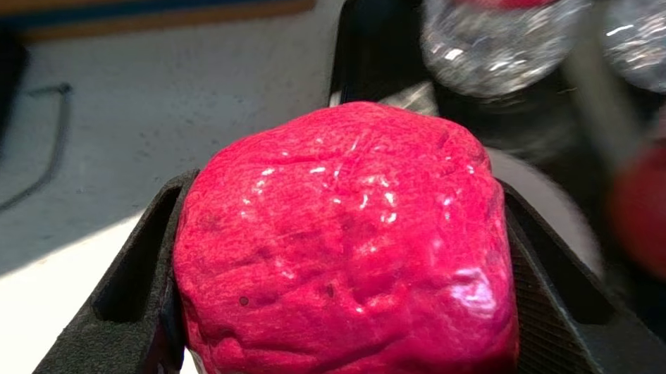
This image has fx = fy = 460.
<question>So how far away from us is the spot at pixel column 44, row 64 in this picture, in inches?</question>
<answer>Roughly 12 in.</answer>
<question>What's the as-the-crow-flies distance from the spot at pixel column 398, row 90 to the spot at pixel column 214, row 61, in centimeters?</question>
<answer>I'd say 12 cm.</answer>
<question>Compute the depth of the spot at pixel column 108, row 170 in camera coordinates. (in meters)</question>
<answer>It's 0.27 m away.</answer>
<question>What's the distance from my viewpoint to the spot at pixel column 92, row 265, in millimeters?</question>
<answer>Close to 245 mm.</answer>
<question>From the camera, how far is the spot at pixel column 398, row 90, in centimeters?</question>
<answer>Roughly 27 cm from the viewpoint.</answer>
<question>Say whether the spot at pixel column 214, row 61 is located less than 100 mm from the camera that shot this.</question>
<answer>no</answer>
